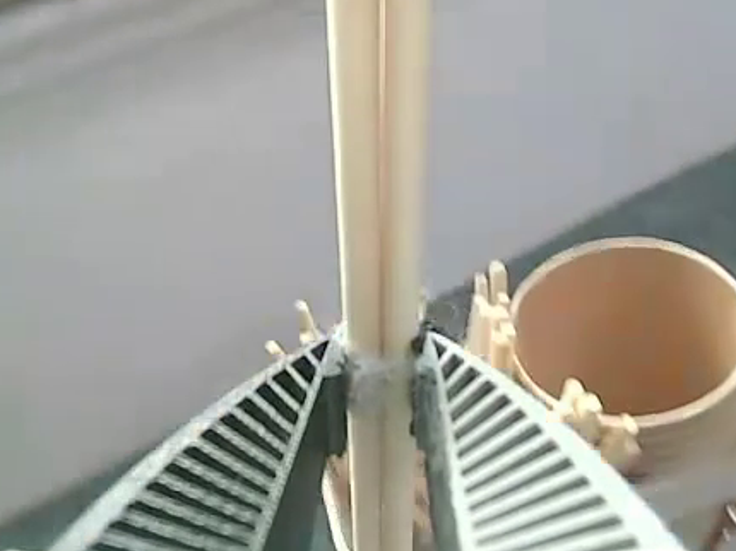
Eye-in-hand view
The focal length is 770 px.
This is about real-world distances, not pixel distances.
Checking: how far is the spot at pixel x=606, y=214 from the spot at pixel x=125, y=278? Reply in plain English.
The straight-line distance between the spot at pixel x=606, y=214 and the spot at pixel x=125, y=278 is 35.0 cm.
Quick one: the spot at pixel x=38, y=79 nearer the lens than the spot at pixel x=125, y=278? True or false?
true
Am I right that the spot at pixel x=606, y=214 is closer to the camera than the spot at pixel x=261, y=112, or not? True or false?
false
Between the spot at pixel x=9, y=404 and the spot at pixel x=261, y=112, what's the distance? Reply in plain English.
From the spot at pixel x=9, y=404 to the spot at pixel x=261, y=112 it is 22.0 cm.
